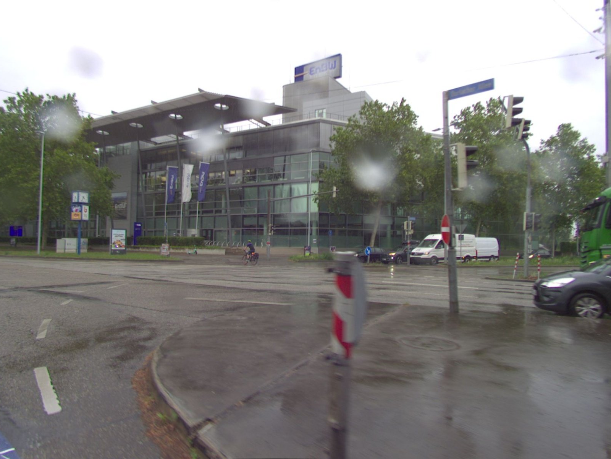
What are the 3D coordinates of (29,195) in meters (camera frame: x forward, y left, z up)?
(34.74, 26.48, 3.19)

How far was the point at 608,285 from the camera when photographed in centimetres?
804

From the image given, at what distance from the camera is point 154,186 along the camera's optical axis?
65301mm

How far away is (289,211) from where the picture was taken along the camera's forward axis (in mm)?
50288

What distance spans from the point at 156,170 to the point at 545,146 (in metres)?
57.9

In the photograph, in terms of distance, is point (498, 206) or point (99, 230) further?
point (99, 230)

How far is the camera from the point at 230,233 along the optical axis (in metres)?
55.5

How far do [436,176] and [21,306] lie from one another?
46.7 meters

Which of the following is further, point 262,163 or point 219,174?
point 219,174

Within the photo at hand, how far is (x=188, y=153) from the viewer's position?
193 feet

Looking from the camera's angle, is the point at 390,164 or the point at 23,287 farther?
the point at 390,164

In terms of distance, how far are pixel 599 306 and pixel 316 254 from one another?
3222 centimetres

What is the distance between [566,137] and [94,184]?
58757mm

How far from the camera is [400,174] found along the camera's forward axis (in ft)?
112

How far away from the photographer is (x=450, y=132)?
24.9 ft

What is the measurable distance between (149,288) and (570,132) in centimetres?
5833

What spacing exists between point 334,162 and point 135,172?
38491mm

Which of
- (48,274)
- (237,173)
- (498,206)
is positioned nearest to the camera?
(48,274)

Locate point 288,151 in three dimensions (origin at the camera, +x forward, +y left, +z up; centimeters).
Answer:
(5052, 227, 1000)

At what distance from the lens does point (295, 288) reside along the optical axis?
40.4 feet

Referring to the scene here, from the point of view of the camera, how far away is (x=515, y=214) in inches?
2107

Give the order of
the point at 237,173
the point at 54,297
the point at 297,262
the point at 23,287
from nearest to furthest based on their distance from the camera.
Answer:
the point at 54,297, the point at 23,287, the point at 297,262, the point at 237,173

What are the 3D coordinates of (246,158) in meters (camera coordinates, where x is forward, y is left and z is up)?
(53.63, 8.49, 9.75)
